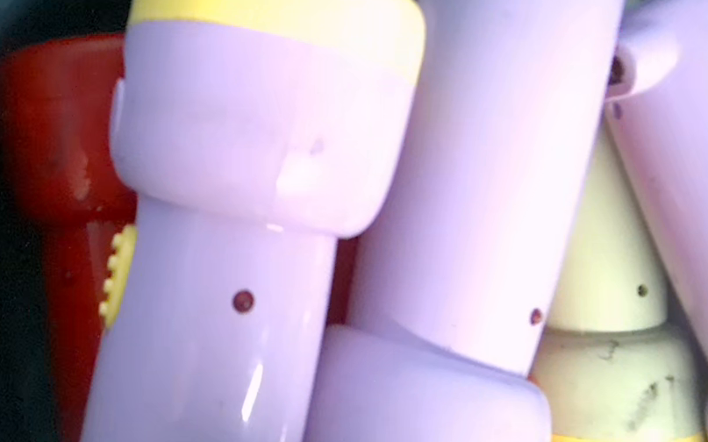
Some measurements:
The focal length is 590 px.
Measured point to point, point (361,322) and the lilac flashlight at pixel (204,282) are 1.5 inches apart.
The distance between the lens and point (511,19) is 4.5 inches.
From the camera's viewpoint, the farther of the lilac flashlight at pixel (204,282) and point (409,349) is point (409,349).
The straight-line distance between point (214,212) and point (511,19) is 2.5 inches.
